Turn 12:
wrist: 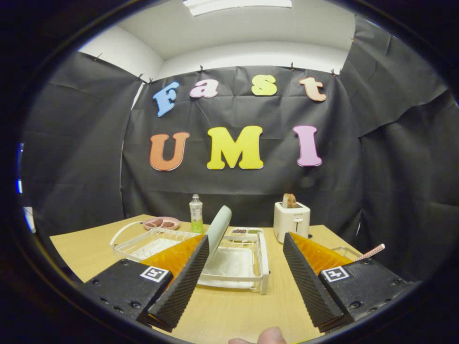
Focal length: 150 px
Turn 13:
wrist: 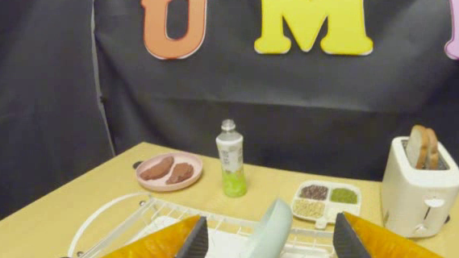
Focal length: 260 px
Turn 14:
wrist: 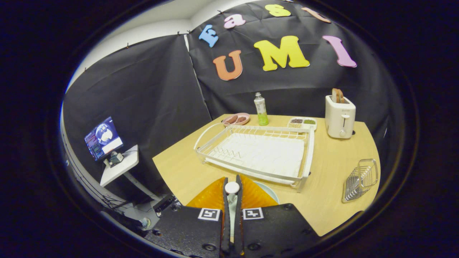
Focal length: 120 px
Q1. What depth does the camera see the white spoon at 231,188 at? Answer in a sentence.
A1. From the viewpoint of this photo, the white spoon at 231,188 is 10.4 cm away.

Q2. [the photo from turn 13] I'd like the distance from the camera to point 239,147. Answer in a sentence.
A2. The distance between the camera and point 239,147 comes out to 57.3 cm.

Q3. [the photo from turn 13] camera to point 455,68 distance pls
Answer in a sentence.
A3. Point 455,68 is at a depth of 49.2 cm.

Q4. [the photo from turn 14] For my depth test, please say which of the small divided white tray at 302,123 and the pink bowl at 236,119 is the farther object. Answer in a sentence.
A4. Between the small divided white tray at 302,123 and the pink bowl at 236,119, the greater distance from the camera belongs to the pink bowl.

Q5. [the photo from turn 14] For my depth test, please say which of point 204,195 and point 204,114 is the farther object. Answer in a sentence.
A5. Of point 204,195 and point 204,114, the one sitting further away is point 204,114.

